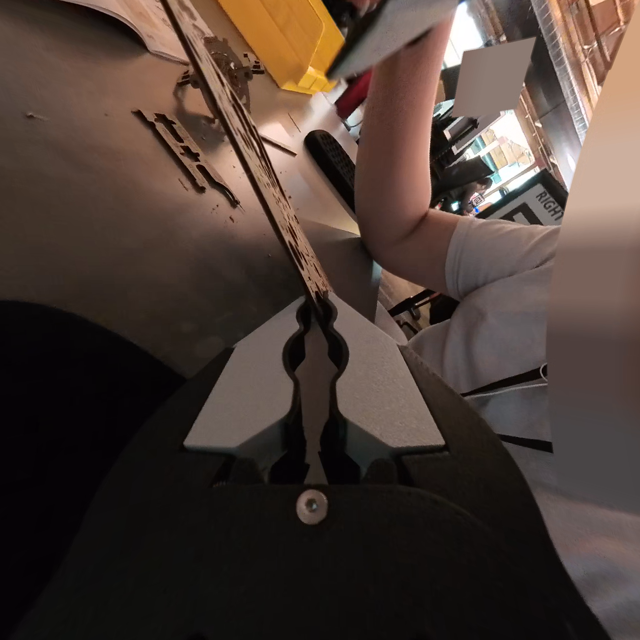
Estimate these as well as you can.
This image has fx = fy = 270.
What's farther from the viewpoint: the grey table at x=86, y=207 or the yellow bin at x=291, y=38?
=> The yellow bin
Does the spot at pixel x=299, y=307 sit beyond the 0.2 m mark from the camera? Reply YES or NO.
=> NO
